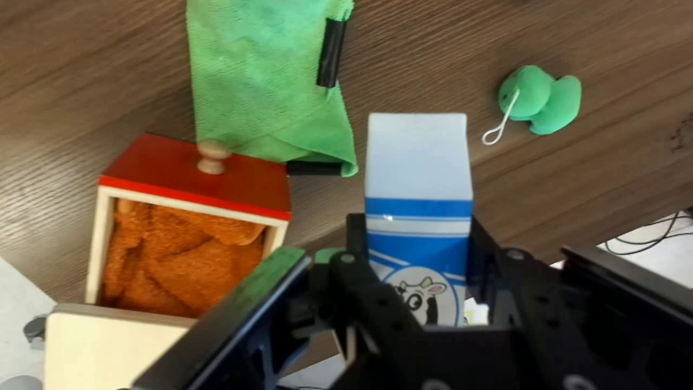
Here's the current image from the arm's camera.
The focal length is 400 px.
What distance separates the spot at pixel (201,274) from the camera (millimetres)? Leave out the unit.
291
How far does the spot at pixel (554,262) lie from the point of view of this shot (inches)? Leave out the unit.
17.7
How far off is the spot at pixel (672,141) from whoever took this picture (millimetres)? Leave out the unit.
384
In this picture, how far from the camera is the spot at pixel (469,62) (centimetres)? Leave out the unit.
32.0
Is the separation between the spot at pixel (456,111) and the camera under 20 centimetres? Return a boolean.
False
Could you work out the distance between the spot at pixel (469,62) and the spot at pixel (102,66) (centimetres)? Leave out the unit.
27.6
